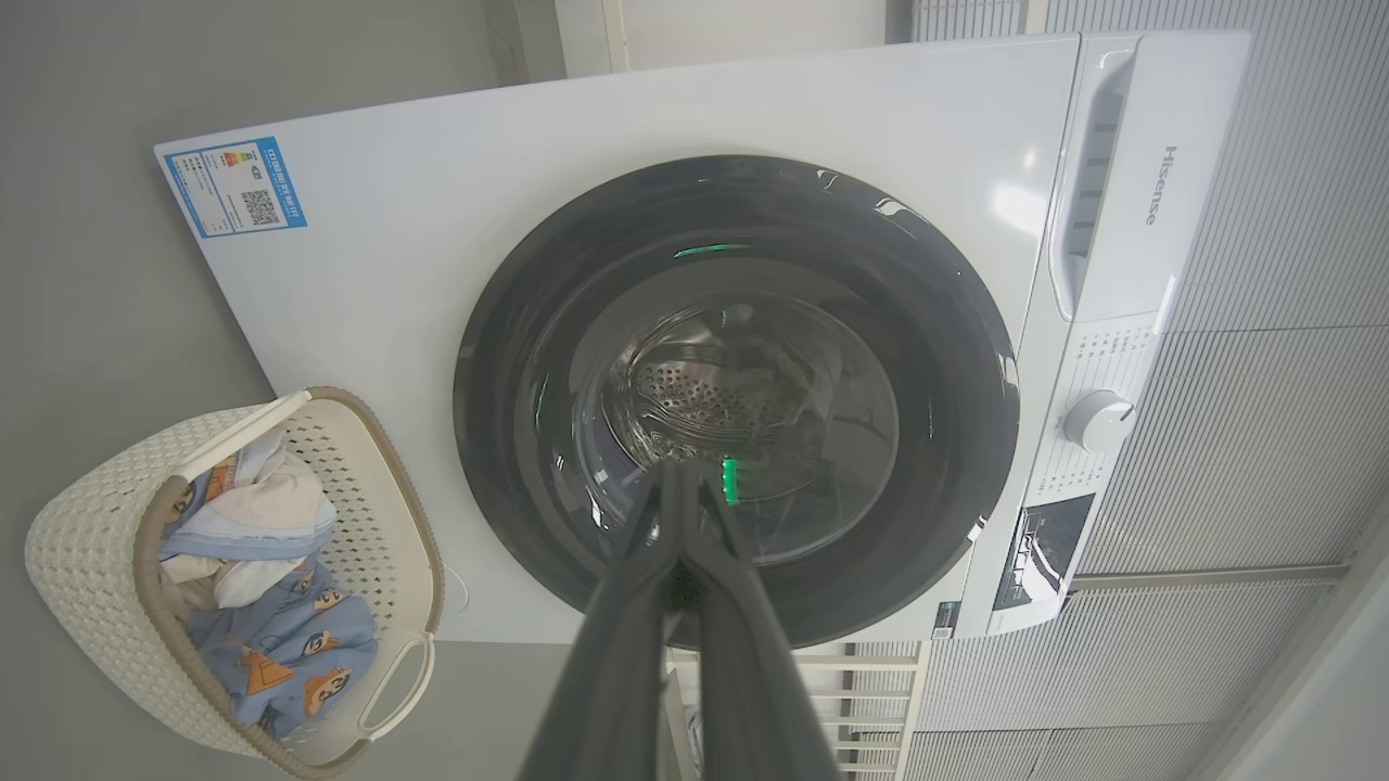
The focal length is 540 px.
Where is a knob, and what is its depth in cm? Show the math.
Pixel: (1101, 419)
Edges: (1083, 447), (1117, 394)
Size in pixels = √((1117 - 1083)² + (447 - 394)²) = 63 px
Real size ≈ 5.3 cm
Distance from the camera = focal length · real size / size in pixels = 540 · 5.3 / 63 = 45.4 cm
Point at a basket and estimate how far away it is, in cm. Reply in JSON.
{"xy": [113, 619], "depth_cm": 31.2}
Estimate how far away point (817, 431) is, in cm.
52.4
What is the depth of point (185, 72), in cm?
44.5
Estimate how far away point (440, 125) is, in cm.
38.3
